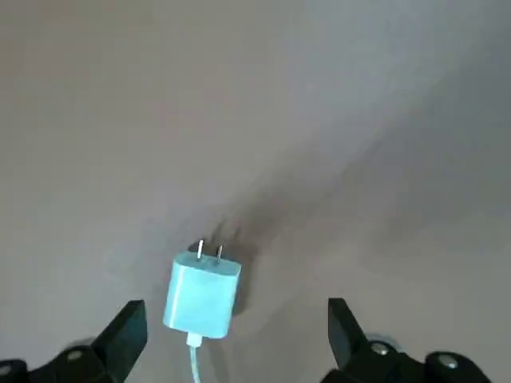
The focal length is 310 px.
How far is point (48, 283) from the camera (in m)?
0.229
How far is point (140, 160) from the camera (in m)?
0.211
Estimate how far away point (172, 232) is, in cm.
21.4
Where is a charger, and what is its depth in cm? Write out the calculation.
Position in the image: (203, 285)
Endpoints: (166, 304), (231, 317)
Size in pixels = √((231 - 166)² + (317 - 304)²) = 66 px
Actual size ≈ 4.2 cm
Depth = focal length × actual size / size in pixels = 310 × 4.2 / 66 = 19.7 cm
